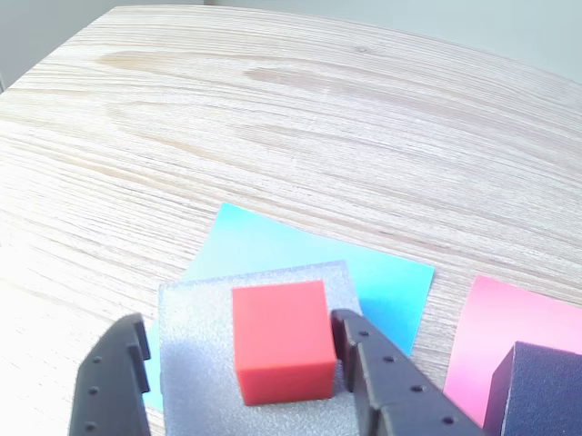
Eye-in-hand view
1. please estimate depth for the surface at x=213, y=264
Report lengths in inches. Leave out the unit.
9.3
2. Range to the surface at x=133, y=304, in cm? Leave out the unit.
22.1
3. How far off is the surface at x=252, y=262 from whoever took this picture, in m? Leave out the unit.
0.238
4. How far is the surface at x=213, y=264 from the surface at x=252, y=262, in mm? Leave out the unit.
29
